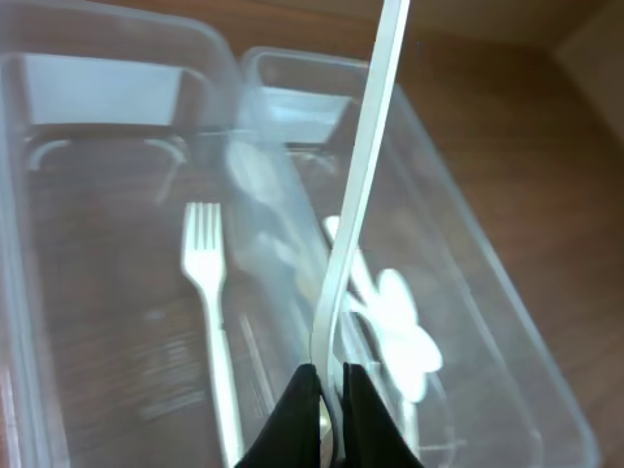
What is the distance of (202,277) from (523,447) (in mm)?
280

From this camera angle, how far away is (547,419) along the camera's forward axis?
1.134 feet

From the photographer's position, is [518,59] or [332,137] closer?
[332,137]

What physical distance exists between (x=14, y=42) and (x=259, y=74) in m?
0.136

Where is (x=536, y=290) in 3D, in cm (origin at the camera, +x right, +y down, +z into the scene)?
(23.3, 5.9, 42.3)

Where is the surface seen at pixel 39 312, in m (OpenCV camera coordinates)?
(-0.153, 0.044, 0.244)

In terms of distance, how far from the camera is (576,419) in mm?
356

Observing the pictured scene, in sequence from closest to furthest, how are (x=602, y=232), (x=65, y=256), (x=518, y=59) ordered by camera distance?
(x=65, y=256) → (x=602, y=232) → (x=518, y=59)

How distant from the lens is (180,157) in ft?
1.090

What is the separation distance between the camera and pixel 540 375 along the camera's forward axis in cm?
36.7

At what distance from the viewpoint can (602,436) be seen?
1.185 feet

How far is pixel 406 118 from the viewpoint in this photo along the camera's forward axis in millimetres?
348

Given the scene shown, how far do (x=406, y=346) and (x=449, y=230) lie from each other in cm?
14.5

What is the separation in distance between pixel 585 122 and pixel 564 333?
468mm

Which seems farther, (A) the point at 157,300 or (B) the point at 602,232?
(B) the point at 602,232

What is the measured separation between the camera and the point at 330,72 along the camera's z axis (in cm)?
32.0

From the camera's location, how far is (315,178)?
377 millimetres

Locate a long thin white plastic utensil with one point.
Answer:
(360, 196)
